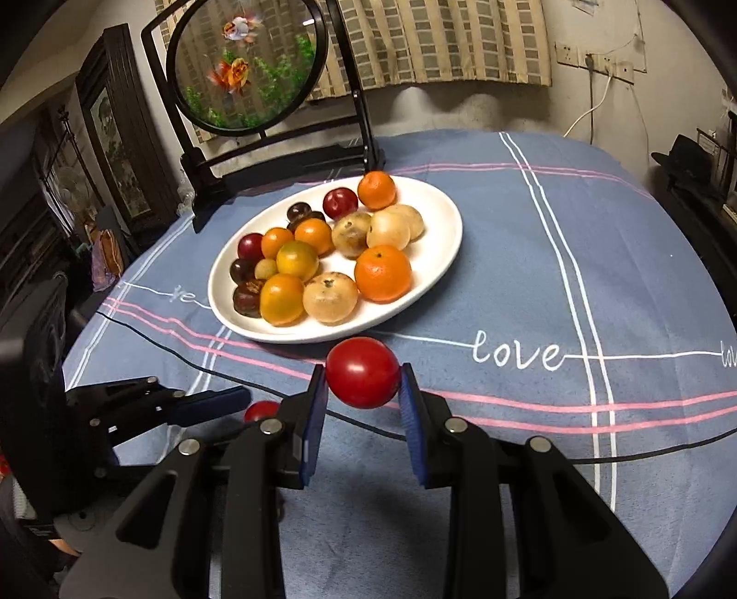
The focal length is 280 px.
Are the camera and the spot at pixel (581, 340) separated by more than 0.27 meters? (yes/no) no
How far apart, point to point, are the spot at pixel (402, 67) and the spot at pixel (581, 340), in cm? 97.7 centimeters
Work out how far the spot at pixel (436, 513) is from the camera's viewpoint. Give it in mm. 116 millimeters
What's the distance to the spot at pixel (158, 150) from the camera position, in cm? 106.0 centimeters
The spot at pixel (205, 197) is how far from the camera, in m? 0.466 meters
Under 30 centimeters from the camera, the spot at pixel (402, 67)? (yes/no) no
